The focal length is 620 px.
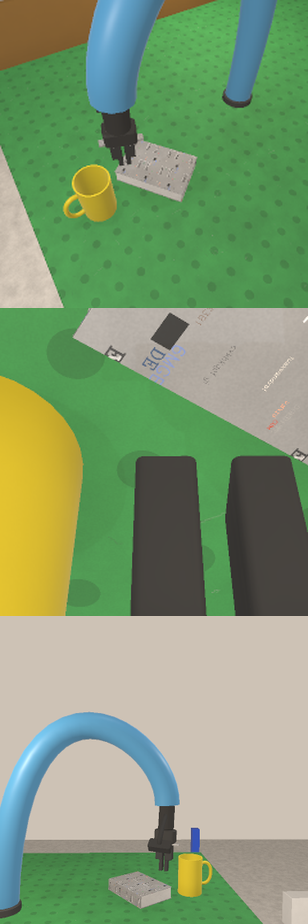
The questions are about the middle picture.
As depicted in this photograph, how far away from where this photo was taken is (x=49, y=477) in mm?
176

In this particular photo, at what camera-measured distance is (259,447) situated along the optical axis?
0.209 metres

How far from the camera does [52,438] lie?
0.188 m

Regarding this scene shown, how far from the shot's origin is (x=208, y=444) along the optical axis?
0.680 feet

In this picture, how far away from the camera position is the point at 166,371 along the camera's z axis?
14.9cm

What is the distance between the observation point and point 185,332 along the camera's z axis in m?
0.142

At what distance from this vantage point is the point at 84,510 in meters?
0.226

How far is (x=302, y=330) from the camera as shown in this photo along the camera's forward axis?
14.2 centimetres

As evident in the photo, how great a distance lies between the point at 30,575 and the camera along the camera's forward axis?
0.489 ft

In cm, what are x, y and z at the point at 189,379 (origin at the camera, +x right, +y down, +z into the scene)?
(0.9, -2.0, 15.1)
